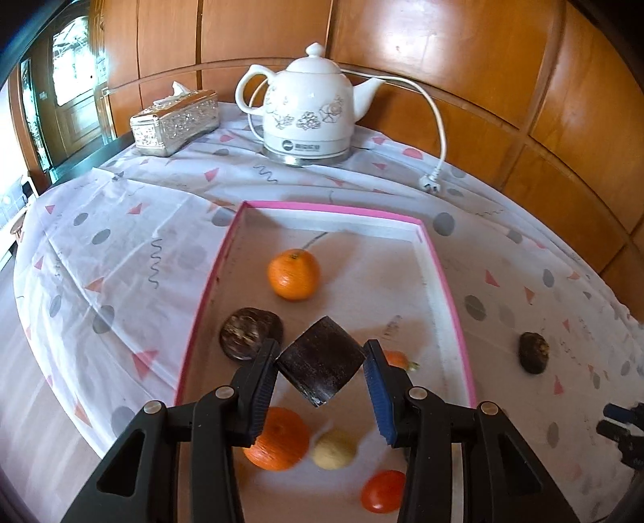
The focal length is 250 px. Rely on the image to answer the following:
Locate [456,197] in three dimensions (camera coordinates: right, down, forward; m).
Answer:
(0.227, -0.139, 0.353)

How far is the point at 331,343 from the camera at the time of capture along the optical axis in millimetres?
106

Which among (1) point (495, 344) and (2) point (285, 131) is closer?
(1) point (495, 344)

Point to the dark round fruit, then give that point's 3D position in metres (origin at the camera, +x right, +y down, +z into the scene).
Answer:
(250, 332), at (-0.045, 0.034, 0.152)

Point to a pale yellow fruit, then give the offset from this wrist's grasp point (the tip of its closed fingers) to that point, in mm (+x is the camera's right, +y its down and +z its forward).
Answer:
[335, 448], offset (8, 58, -16)

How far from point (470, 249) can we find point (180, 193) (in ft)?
1.255

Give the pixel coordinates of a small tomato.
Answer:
[382, 491]

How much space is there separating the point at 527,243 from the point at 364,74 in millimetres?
402

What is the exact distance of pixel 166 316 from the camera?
177 mm

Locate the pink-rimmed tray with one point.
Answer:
(444, 277)

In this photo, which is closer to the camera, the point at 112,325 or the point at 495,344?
the point at 112,325

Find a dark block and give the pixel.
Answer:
(320, 361)

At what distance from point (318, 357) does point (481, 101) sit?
465 millimetres

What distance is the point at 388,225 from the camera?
0.807 feet

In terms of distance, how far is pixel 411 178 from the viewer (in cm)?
36.2

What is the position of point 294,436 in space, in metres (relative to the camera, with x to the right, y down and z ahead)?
(-0.014, 0.081, 0.110)

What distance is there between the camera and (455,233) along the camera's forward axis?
0.279 metres

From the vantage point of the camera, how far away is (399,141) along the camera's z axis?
0.400 m

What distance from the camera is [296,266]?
0.179 m

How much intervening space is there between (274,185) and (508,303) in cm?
32.3

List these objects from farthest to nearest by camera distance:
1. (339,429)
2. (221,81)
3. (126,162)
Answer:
(221,81)
(126,162)
(339,429)

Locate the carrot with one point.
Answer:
(397, 359)

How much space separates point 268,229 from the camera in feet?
0.801
